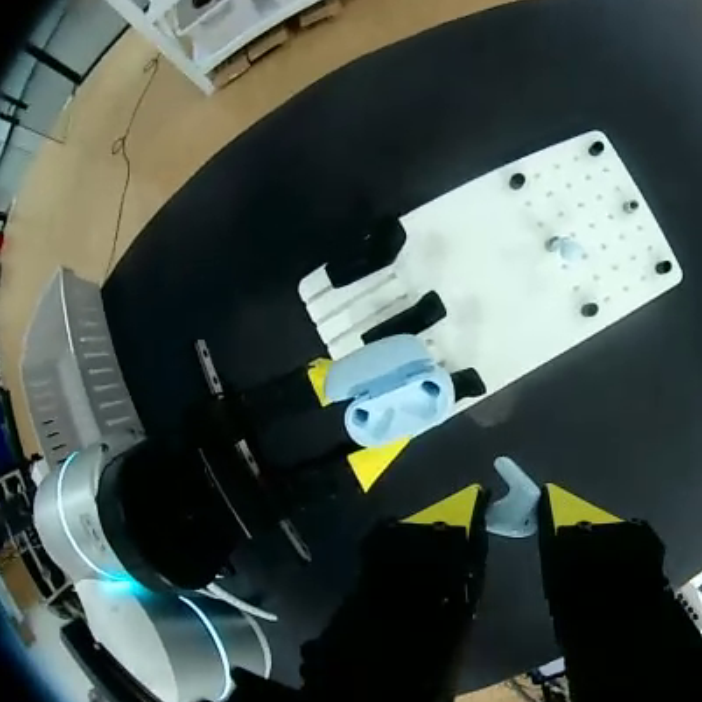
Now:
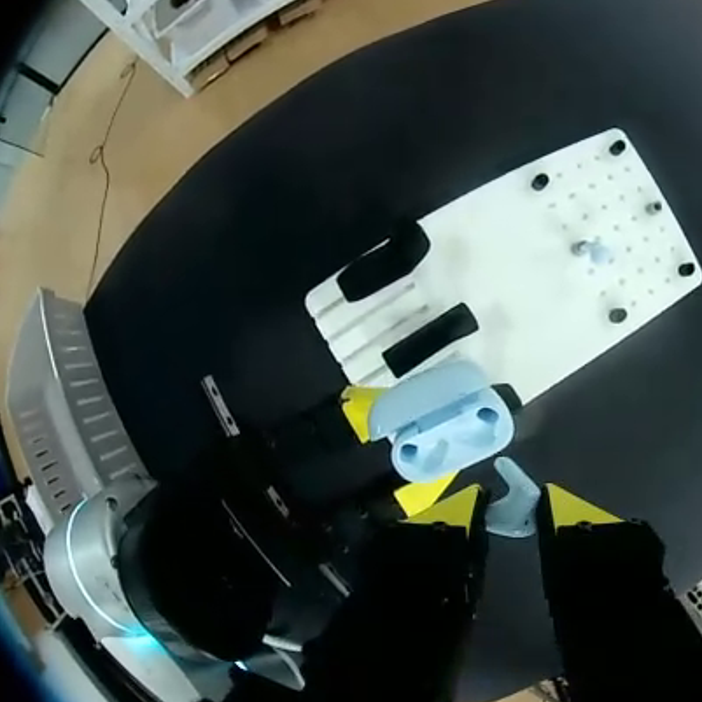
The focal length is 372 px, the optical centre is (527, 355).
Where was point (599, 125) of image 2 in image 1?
[580, 127]
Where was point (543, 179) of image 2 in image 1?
[520, 178]
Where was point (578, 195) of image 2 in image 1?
[555, 194]
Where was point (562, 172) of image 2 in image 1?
[540, 172]
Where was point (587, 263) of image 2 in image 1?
[559, 258]
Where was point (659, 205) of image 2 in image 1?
[636, 204]
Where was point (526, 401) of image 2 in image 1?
[495, 388]
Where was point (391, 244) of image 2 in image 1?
[373, 236]
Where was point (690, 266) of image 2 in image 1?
[667, 265]
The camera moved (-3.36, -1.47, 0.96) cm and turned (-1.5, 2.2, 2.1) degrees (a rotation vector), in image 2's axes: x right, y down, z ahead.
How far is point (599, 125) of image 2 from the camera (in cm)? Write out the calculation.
Match in image 1: (580, 127)
Lens distortion: too large to triangulate
Depth: about 27.8 cm
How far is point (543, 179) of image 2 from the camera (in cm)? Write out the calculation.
Match in image 1: (520, 178)
Lens distortion: too large to triangulate
Depth: about 25.5 cm
